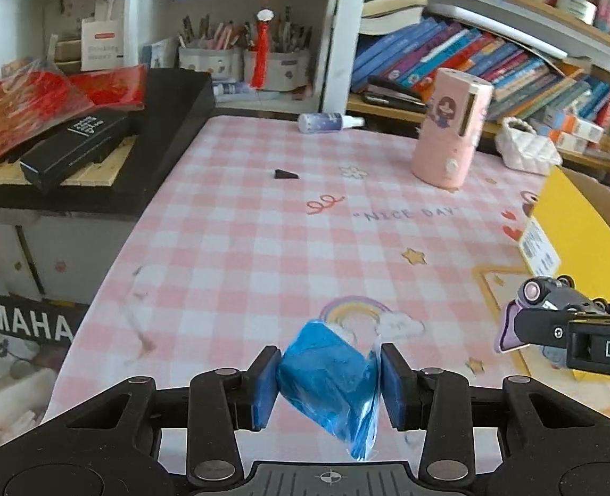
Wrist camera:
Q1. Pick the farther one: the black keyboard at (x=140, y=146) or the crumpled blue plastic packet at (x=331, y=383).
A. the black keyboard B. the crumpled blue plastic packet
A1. A

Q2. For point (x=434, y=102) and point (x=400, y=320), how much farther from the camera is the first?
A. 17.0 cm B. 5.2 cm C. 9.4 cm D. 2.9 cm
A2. A

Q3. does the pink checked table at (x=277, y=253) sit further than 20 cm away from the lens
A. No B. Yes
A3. B

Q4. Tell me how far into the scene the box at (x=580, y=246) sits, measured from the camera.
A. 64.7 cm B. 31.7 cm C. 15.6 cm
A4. B

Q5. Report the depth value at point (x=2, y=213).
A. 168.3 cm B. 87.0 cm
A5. B

